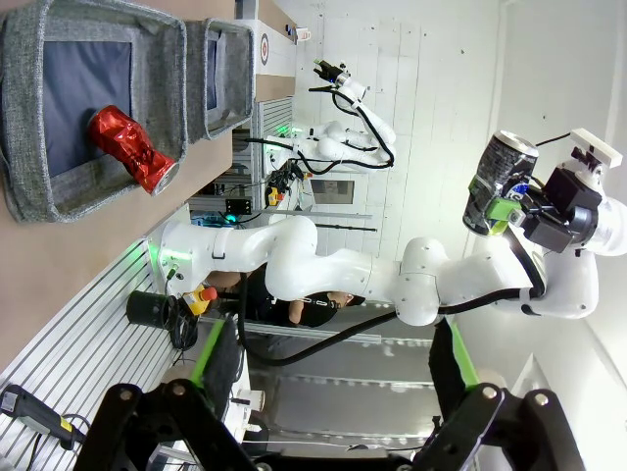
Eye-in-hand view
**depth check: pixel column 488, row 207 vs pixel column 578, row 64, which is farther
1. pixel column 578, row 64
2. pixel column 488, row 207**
1. pixel column 578, row 64

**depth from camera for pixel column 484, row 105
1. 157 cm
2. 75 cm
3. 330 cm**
3. 330 cm

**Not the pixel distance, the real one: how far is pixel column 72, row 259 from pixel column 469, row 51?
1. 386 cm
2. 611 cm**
1. 386 cm

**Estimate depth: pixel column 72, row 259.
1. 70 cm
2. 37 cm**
2. 37 cm

